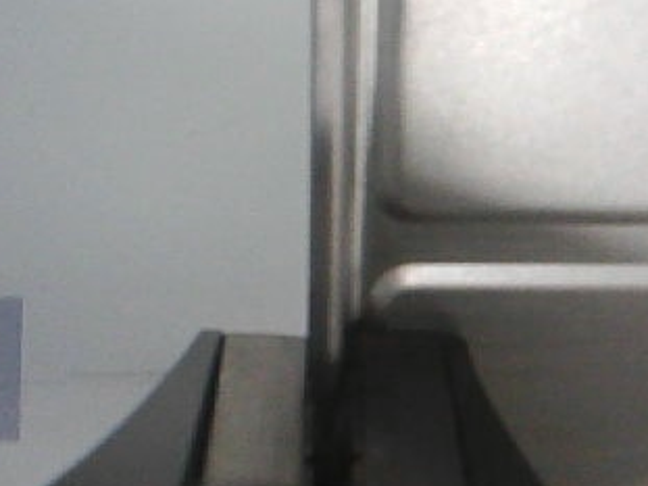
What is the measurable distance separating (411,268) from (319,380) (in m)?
0.018

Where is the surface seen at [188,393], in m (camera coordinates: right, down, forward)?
(-0.014, 0.015, 0.107)

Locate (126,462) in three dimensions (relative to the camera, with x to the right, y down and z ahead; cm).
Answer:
(-1.7, 1.9, 8.9)

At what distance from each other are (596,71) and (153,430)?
2.57 inches

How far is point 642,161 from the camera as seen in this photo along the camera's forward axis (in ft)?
0.408

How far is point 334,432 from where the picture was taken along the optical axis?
0.106m

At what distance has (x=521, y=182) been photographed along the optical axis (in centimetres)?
12.3

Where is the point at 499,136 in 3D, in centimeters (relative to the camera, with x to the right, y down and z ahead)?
(2.1, -1.3, 12.1)

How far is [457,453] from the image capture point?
0.308ft

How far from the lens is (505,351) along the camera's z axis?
4.94 inches

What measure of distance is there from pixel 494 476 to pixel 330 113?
44 mm

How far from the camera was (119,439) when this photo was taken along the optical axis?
0.094 m

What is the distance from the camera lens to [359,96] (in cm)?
11.5

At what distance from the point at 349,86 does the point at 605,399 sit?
0.171ft

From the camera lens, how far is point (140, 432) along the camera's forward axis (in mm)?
96

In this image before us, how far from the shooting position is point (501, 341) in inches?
4.93

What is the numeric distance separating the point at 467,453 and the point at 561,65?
48 mm
